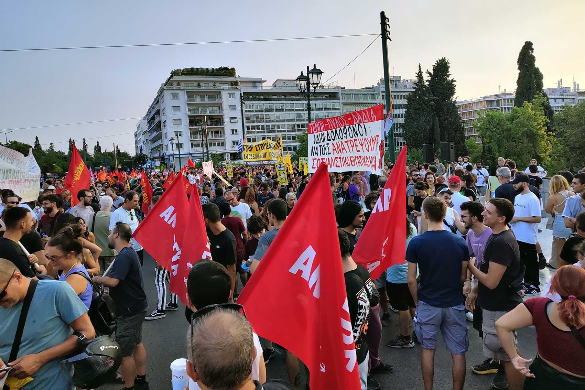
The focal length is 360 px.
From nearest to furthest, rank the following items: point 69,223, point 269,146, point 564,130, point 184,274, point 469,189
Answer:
point 184,274 → point 69,223 → point 469,189 → point 269,146 → point 564,130

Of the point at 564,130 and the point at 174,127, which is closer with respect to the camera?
the point at 564,130

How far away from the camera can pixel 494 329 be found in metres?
3.51

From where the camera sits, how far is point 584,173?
5.88 m

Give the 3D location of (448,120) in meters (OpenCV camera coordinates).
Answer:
(23.24, -11.16, 54.34)

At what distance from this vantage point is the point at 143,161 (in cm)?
6994

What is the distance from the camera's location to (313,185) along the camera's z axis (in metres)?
2.38

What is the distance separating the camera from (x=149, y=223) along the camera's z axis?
14.4 ft

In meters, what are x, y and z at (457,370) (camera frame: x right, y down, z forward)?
(1.54, 1.64, 3.40)

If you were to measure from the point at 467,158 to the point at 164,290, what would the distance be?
52.1ft

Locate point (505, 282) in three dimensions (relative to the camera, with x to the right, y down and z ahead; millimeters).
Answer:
(2012, 830, 3443)

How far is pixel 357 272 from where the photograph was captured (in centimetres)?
304

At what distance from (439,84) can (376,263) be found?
58.1 meters

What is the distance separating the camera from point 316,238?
7.68 feet

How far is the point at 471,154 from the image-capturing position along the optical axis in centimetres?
5044

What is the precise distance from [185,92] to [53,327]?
7976 centimetres

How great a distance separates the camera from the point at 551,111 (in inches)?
2077

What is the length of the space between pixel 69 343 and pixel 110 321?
966 millimetres

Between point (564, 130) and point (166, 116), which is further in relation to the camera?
point (166, 116)

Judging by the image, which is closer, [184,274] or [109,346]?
[109,346]

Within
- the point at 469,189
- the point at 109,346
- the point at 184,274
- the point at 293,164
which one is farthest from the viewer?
the point at 293,164

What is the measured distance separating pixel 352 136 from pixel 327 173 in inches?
158

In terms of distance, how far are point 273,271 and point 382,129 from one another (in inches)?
152
